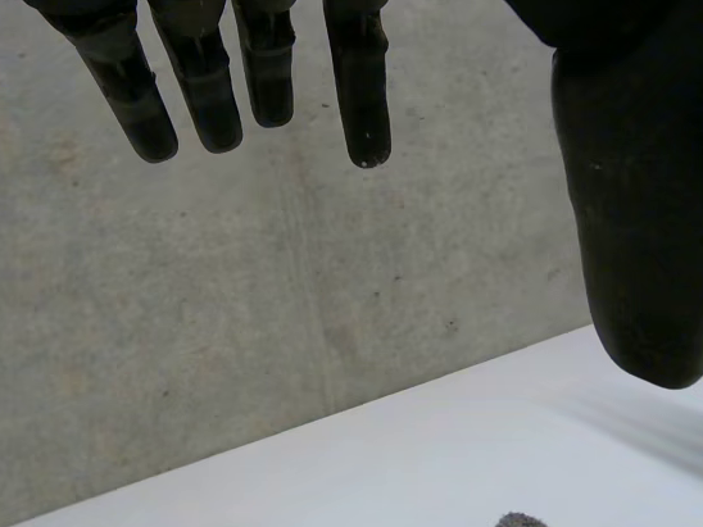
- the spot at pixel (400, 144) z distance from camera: 729 millimetres
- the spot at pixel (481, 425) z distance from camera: 614 millimetres
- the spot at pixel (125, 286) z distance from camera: 617 millimetres
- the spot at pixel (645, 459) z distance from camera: 491 millimetres
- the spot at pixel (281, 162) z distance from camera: 673 millimetres
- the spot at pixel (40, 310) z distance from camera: 588 millimetres
